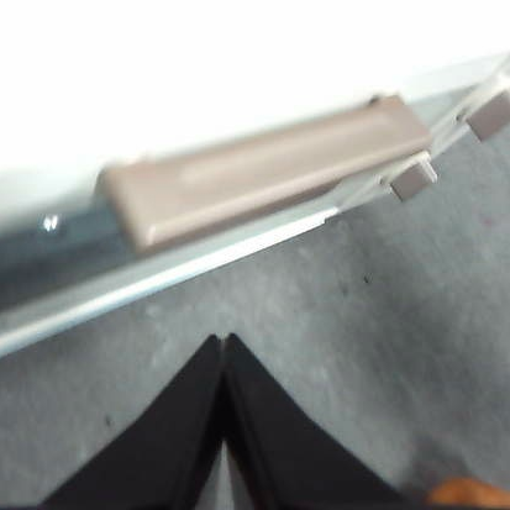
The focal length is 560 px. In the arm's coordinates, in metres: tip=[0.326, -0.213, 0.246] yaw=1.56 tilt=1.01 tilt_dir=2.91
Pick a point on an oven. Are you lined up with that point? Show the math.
Oven: pixel (127, 42)
Spot straight below the gripper: (88, 502)
Offset right in the picture ~ -0.031 m, ignoring height (the point only appears right of the landing spot because of the viewpoint)
Offset up in the picture ~ 0.090 m
Picture right, in the arm's axes = (cos(yaw), sin(yaw)) = (cos(1.56), sin(1.56)) = (0.011, 1.000)
Picture up, in the arm's axes = (-sin(yaw), cos(yaw)) = (-1.000, 0.011)
Move = offset right * picture right + offset up * picture up = -0.031 * (0.011, 1.000) + 0.090 * (-1.000, 0.011) = (-0.090, -0.030) m
Goal = tip + move = (0.326, -0.213) + (-0.090, -0.030) = (0.236, -0.243) m
Length of the move = sqrt((-0.090)**2 + (-0.030)**2) = 0.095 m
Lined up (within 0.02 m)? 0.095 >= 0.02, so no
